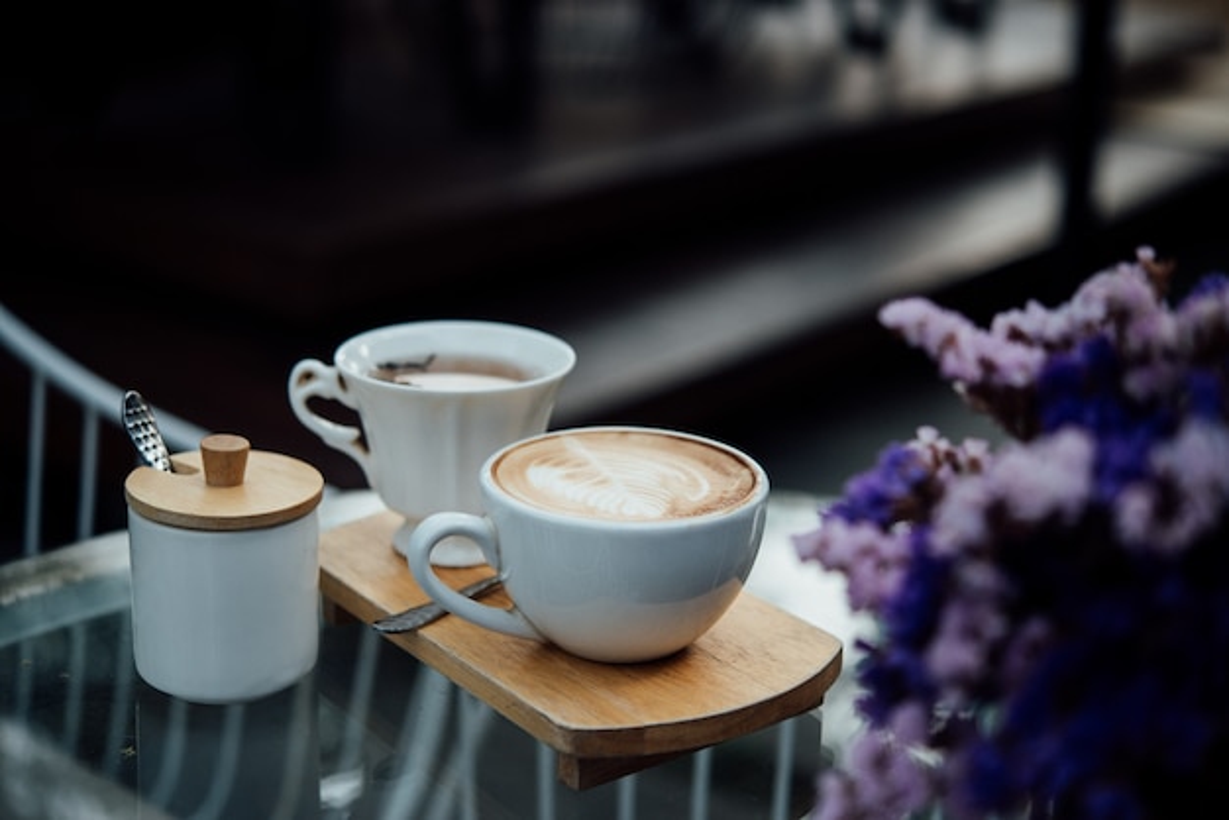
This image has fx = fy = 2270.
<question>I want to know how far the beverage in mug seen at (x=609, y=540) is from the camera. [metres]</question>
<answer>I'd say 0.790 m.</answer>
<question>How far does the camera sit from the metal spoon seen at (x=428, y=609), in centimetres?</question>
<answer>Looks like 88.7 cm.</answer>
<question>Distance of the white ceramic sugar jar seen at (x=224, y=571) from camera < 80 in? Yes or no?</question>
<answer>Yes</answer>
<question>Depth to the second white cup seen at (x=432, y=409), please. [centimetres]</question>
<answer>Close to 88.7 cm.</answer>
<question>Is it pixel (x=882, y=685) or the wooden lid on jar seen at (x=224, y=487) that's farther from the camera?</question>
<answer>The more distant is the wooden lid on jar seen at (x=224, y=487).</answer>
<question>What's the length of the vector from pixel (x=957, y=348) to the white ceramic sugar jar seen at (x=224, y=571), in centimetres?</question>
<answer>Looks like 31.1 cm.</answer>
